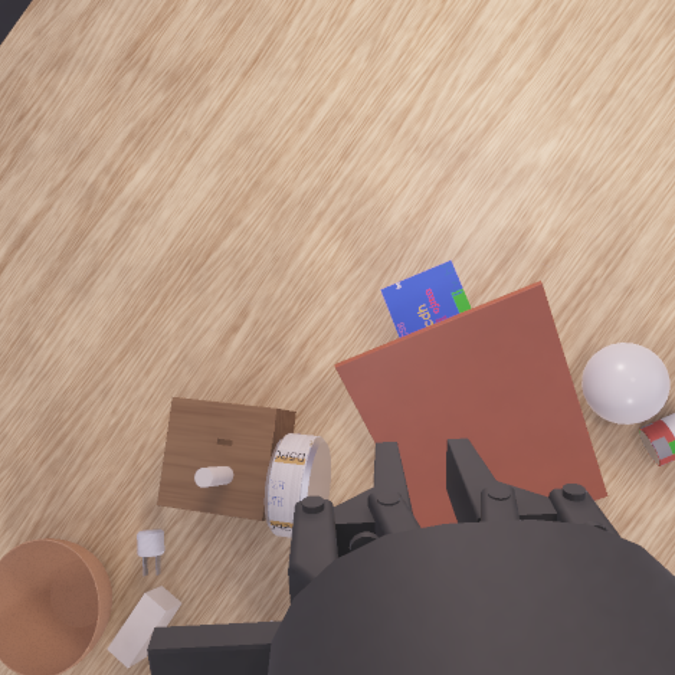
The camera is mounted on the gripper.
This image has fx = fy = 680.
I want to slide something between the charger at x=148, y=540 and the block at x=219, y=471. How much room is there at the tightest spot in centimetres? About 3.3 centimeters
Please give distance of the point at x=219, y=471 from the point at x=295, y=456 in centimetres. About 6.2 centimeters
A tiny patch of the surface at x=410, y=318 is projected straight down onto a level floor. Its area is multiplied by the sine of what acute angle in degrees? About 90°
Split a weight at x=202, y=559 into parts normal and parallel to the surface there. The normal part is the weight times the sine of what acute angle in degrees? About 90°
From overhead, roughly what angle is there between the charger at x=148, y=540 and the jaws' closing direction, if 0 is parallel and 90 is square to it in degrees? About 88°
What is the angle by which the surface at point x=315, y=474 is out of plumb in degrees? About 1°
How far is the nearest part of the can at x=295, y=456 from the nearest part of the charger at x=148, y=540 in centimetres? About 12.1 centimeters
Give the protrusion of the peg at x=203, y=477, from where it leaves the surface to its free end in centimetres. About 4.4 centimeters
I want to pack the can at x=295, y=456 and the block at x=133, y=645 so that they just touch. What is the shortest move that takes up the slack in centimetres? About 12.5 centimeters
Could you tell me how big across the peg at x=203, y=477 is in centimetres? About 1.5 centimeters
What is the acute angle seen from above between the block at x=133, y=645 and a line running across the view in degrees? About 55°
